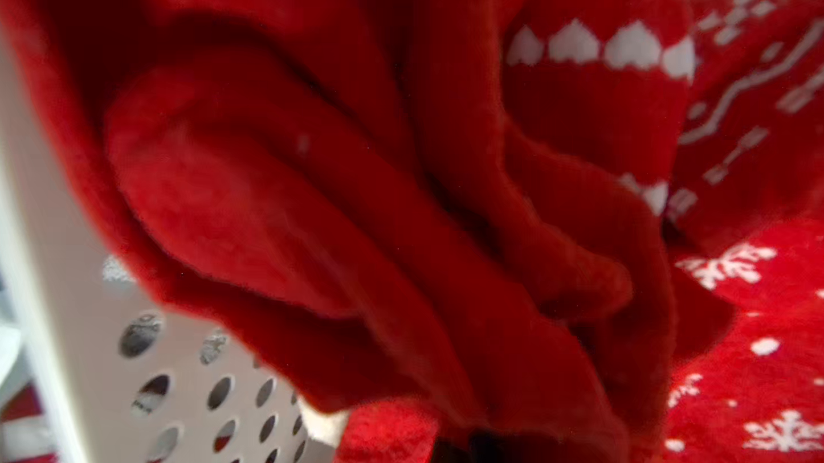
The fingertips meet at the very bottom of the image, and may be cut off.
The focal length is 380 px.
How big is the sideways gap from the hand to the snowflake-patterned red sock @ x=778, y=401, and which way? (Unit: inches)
Right: 3.8 inches
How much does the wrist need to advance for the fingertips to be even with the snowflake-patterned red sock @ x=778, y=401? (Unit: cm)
2.1 centimetres
